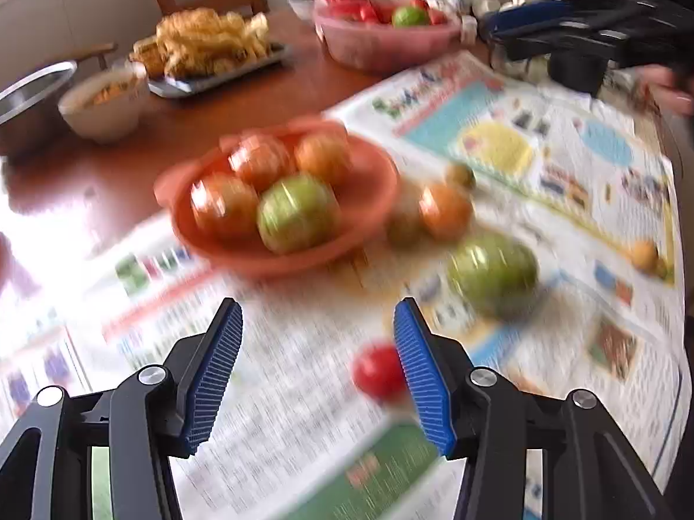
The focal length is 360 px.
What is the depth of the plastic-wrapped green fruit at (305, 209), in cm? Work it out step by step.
Actual size ≈ 4.8 cm
Edges: (258, 227), (335, 198)
Apparent size = √((335 − 258)² + (227 − 198)²) = 82 px
Depth = focal length × actual size ÷ apparent size = 360 × 4.8 ÷ 82 = 21.1 cm
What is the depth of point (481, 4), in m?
0.557
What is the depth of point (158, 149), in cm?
33.6
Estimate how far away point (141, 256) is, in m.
0.225
